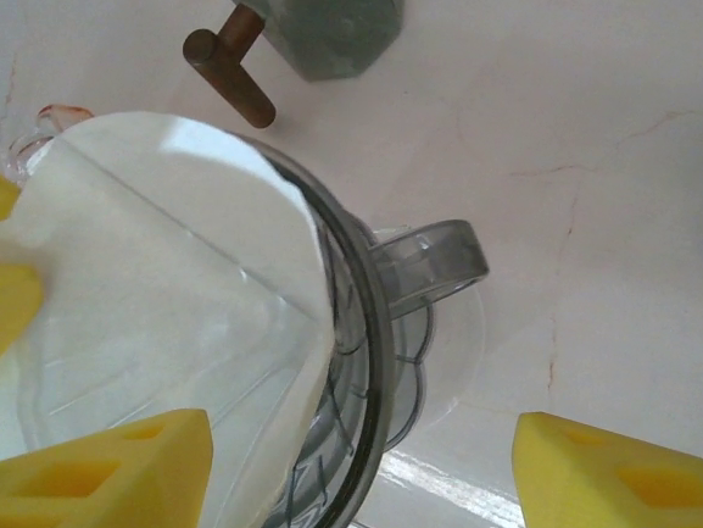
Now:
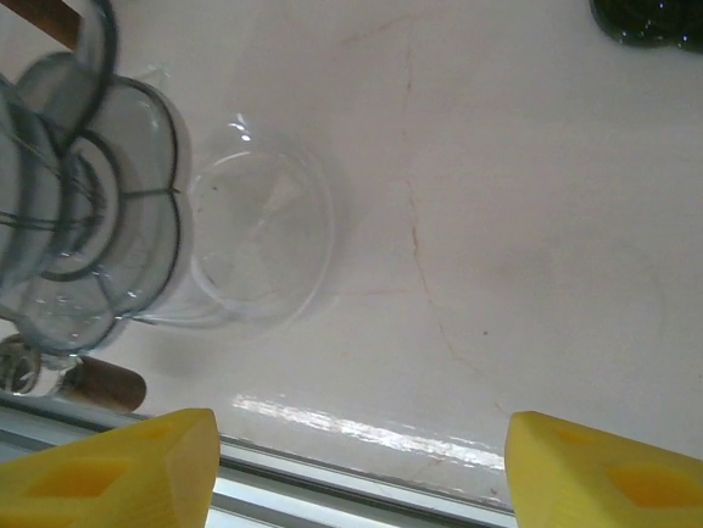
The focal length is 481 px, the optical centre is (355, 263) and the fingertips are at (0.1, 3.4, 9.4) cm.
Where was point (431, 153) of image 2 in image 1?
[581, 298]
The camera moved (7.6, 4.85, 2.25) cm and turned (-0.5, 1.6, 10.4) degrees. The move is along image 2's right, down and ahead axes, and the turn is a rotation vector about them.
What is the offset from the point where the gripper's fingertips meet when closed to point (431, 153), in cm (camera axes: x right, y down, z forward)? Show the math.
Match in image 1: (581, 298)
Lens distortion: small
With the camera's turn undone = (581, 298) rotated by (0.5, -1.6, -10.4) degrees = (567, 254)
Parallax in x = 567 - 431 = 136 px
Pixels from centre = 567 - 355 = 212 px
Depth = (focal length * move right - pixels from centre * move ahead) / parallax = (481 * 7.6 - 212 * 2.25) / 136 = (3655.6 - 477) / 136 = 3178.6 / 136 = 23.4 cm
Right of the camera = (x - centre x) * depth / focal length = (431 - 355) * 23.4 / 481 = 3.7 cm
Down from the camera = (y - centre y) * depth / focal length = (153 - 263) * 23.4 / 481 = -5.4 cm
Offset = (right, down, depth) - fingertips = (3.7, -5.4, 23.4) - (0.1, 3.4, 9.4) = (3.6, -8.8, 14.0) cm
Is that point where the fingertips would close? no
